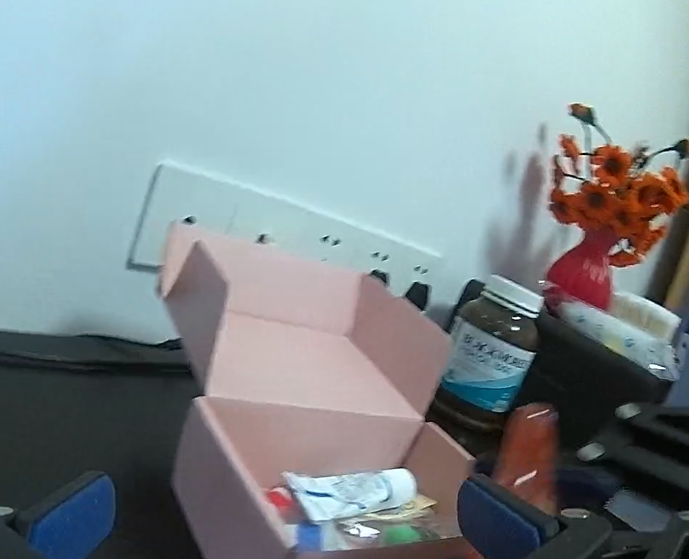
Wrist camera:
The z-distance from the camera to the point at x=318, y=84 is 20.5 inches.
The real-world distance between the point at x=558, y=247 and the point at x=272, y=328 is approximately 29.7 inches.
The distance between the lens and the point at x=322, y=254 is 22.9 inches.
The picture puts the point at x=658, y=128 at a depth of 46.6 inches.
The direct distance between the point at x=658, y=128 and the point at x=322, y=254 works out to 43.0 inches.
Taking depth into account, the point at x=318, y=84 and the point at x=547, y=39 are 18.1 inches apart.
The z-distance from the camera to the point at x=272, y=328 is 15.4 inches.
From the camera's viewpoint, the closer of the point at x=201, y=141 and the point at x=558, y=247 is the point at x=201, y=141.
